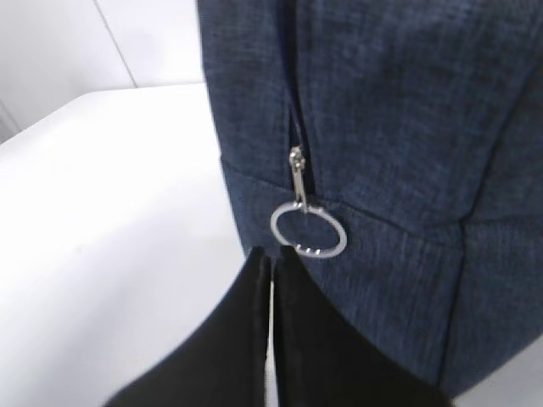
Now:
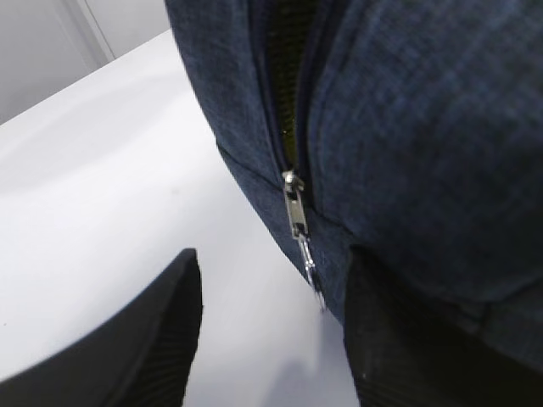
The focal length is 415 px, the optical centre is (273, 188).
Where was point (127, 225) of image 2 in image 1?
[37, 283]
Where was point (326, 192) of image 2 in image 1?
moved
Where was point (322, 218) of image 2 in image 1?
moved
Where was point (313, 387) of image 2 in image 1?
hidden
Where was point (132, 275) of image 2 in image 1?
[43, 329]
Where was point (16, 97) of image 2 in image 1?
out of view
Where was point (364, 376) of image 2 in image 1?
on the gripper
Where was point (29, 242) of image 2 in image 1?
out of view
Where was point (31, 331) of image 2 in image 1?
out of view
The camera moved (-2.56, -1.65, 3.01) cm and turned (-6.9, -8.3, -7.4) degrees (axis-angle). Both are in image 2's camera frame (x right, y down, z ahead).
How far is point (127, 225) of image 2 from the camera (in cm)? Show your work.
Same point in image 1: (37, 283)
Lens distortion: small
Without the rotation = (37, 283) rotated by (6.9, 8.3, 7.4) degrees = (108, 202)
Shift in y = 202 - 225 = -23 px
Pixels from centre = 202 - 188 = 14 px
Depth = (focal length · move down - pixels from centre · move ahead) / shift = (415 · (-1.65) - 14 · 3.01) / (-23) = (-684.75 - 42.14) / (-23) = -726.89 / (-23) = 31.6 cm
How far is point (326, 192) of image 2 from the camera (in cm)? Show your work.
Same point in image 1: it moved, so can't triangulate
Depth ≈ 11.2 cm
